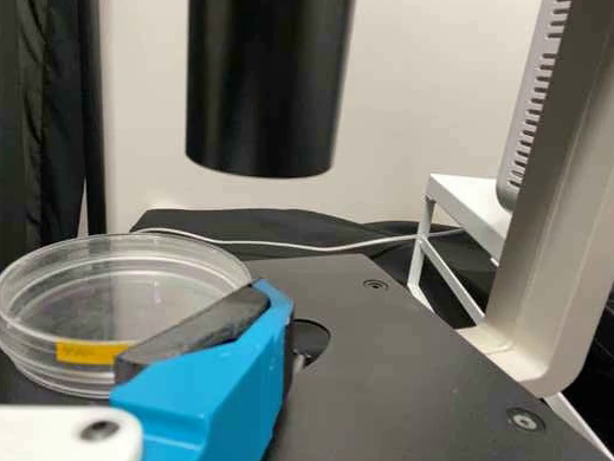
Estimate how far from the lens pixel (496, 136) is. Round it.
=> 84 cm
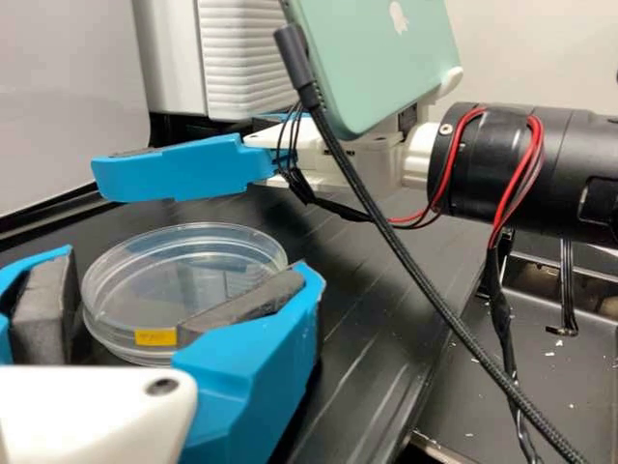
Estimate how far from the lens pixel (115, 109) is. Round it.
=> 35 cm
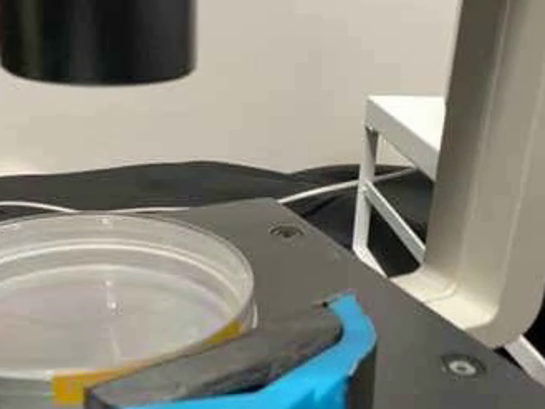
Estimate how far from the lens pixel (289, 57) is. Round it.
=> 83 cm
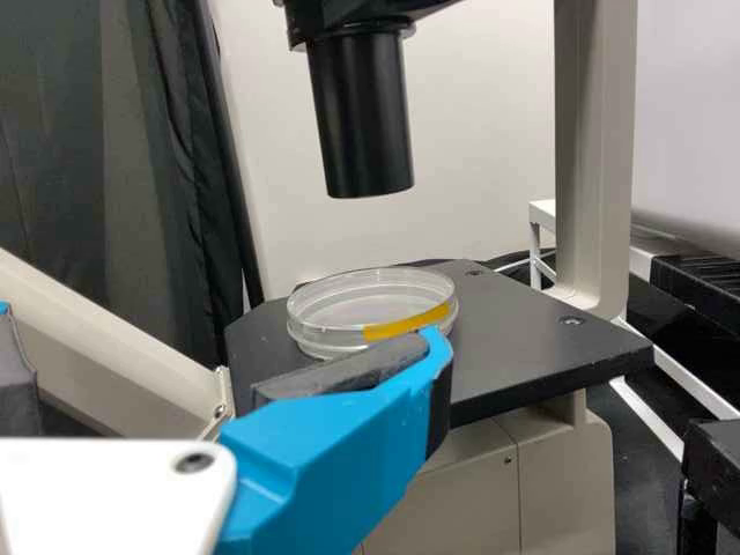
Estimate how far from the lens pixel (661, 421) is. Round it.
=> 45 cm
